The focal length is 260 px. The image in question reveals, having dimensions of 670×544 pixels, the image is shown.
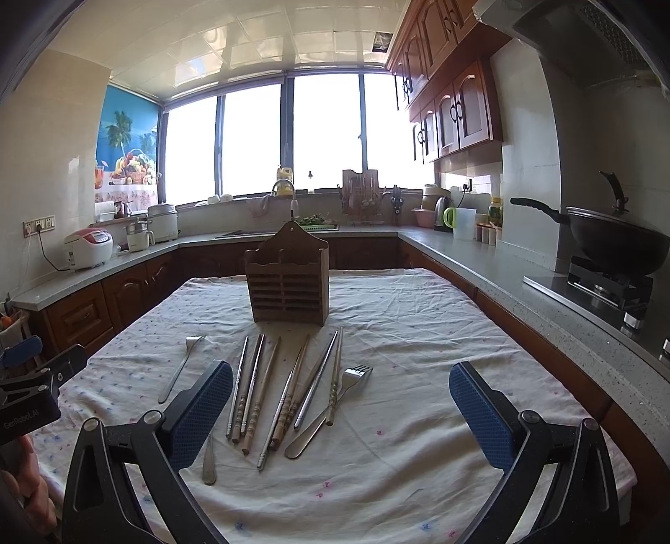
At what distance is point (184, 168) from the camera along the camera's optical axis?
6.497ft

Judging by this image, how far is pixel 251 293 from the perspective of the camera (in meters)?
0.470

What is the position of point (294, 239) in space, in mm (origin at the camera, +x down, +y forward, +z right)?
(-92, 491, -90)

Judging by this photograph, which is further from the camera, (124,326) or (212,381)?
(124,326)

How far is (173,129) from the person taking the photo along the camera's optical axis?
1.831 m

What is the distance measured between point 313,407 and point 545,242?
0.831 m

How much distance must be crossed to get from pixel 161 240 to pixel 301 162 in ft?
4.346

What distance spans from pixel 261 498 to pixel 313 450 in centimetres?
7.3

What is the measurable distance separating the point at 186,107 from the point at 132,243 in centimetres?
161.5

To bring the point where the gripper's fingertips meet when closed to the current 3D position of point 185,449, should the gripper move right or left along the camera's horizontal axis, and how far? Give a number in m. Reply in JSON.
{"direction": "left", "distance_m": 0.049}

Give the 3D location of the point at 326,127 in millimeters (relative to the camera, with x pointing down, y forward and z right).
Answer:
(-1387, 1923, -121)

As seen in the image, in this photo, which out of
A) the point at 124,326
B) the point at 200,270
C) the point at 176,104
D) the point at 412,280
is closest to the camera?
the point at 412,280

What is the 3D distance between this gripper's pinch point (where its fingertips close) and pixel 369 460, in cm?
14.0

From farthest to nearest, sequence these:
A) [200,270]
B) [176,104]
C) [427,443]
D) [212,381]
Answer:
[176,104], [200,270], [427,443], [212,381]

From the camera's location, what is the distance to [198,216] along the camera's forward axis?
1962mm

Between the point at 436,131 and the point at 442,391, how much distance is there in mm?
1551

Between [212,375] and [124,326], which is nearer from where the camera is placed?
[212,375]

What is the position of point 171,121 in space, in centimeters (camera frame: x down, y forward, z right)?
(-169.3, 180.0, -172.0)

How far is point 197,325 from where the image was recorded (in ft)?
1.505

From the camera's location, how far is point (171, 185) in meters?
2.021

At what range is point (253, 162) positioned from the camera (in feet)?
6.630

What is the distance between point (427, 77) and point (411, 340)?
140.7cm

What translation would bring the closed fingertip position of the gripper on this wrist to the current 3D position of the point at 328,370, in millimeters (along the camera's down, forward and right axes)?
(76, 210, -17)

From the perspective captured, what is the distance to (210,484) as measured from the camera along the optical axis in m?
0.155

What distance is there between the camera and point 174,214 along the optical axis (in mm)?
1705

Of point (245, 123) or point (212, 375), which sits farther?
point (245, 123)

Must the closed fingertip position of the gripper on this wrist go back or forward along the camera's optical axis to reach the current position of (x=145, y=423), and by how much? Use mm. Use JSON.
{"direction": "back", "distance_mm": 76}
